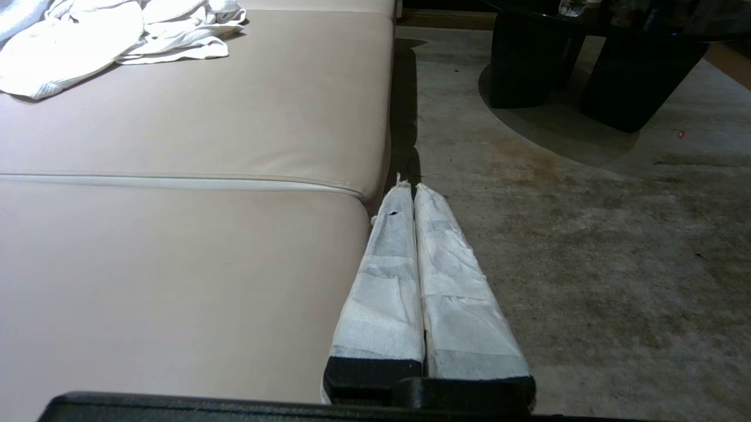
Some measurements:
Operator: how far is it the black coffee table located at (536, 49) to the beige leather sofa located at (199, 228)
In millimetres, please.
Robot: 1314 millimetres
